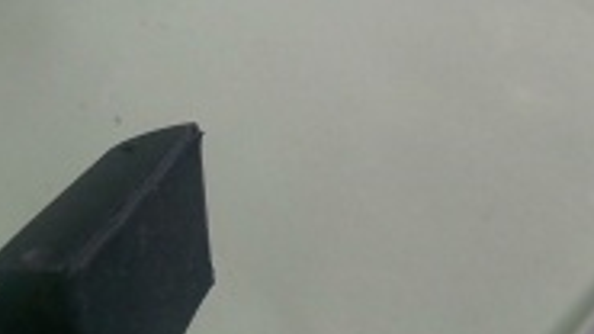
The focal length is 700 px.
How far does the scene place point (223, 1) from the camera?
0.923 feet

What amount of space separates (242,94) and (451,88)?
0.07 metres

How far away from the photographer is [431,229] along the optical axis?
0.703ft

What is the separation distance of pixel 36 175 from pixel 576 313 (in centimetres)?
17.7

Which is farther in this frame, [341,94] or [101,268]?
[341,94]

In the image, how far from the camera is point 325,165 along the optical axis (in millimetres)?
232

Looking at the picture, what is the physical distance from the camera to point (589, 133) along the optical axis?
0.739ft

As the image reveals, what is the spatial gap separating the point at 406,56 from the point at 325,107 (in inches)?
1.46

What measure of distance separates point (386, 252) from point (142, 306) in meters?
0.14

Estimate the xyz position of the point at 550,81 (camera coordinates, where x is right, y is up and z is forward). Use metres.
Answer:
(0.091, 0.030, 0.239)

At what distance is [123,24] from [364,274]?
0.14 metres

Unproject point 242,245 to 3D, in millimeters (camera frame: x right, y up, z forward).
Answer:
(-16, -24, 220)

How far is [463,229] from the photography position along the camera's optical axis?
0.21 metres

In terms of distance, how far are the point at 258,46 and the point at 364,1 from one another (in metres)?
0.05

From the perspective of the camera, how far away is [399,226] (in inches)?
8.52

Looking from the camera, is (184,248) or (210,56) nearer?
(184,248)

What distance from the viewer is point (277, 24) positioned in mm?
270

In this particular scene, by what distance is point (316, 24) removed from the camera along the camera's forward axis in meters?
0.27

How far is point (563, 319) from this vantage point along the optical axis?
19.2 centimetres

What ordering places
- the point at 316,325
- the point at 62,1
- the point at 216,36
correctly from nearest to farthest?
the point at 316,325 → the point at 216,36 → the point at 62,1

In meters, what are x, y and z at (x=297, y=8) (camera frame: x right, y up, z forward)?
(0.001, 0.063, 0.274)

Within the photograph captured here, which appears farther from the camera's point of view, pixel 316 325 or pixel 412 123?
pixel 412 123

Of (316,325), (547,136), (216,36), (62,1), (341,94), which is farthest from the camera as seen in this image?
(62,1)
